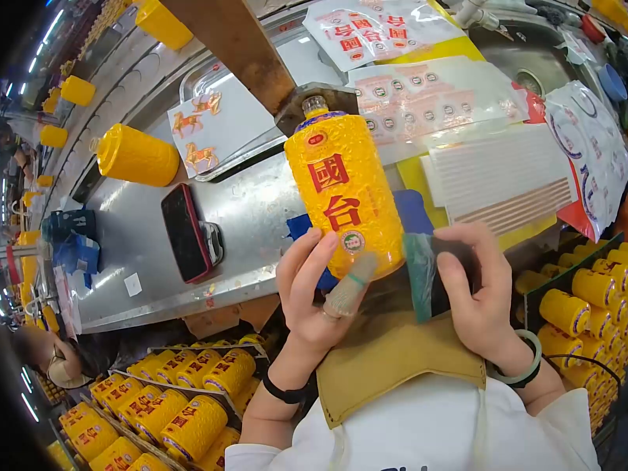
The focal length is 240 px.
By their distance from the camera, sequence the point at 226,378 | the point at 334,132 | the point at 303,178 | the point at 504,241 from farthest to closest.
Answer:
the point at 226,378
the point at 504,241
the point at 303,178
the point at 334,132

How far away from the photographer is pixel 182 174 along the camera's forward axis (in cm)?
40.5

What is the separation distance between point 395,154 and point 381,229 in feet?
0.464

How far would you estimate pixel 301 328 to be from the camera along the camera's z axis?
0.212m

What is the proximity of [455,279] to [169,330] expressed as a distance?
48.31 inches

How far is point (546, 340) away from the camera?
1.104 feet

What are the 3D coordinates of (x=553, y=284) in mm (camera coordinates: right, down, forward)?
(608, 137, 379)

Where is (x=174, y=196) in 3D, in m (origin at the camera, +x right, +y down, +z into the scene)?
(-0.259, -0.069, 0.389)

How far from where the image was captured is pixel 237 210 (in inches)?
14.72

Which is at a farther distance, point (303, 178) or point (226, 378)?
point (226, 378)

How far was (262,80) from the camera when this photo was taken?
18.5 cm

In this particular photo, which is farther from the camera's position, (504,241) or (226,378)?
(226,378)

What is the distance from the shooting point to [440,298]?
8.07 inches

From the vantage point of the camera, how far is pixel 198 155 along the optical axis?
1.221 feet

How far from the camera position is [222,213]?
15.06 inches

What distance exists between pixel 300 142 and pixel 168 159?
1.023 feet

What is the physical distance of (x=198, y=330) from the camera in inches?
27.27

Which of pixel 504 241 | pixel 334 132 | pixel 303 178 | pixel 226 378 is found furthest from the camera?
pixel 226 378

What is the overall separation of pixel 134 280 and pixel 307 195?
0.511m

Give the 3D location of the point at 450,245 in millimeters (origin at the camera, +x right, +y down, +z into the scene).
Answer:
(120, 10, 188)

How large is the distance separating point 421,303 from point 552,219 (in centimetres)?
29.1

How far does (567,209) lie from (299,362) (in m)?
0.490
